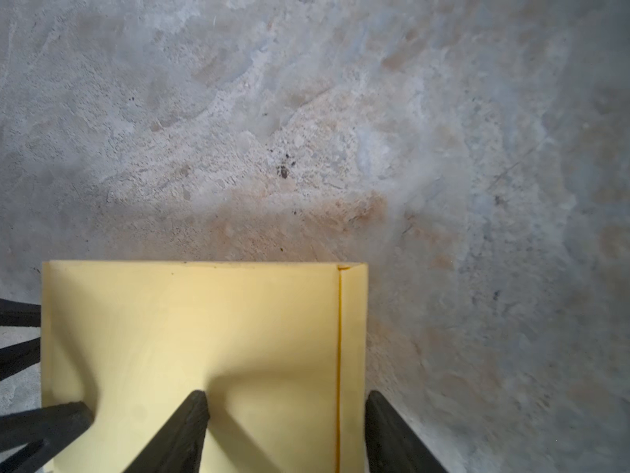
[INFO] pixel (529, 88) or pixel (280, 419) in front: Pixel (280, 419).
[INFO] pixel (547, 64) or pixel (249, 360) in front: Pixel (249, 360).
[INFO] pixel (421, 405) z distance from camera: 4.5 inches.
[INFO] pixel (394, 71) range from camera: 4.9 inches.
[INFO] pixel (514, 108) depth from viewpoint: 4.4 inches.
[INFO] true distance pixel (547, 64) to pixel (394, 71): 2.0 inches.
[INFO] 3D distance between pixel (529, 88) and pixel (280, 419): 5.6 inches.
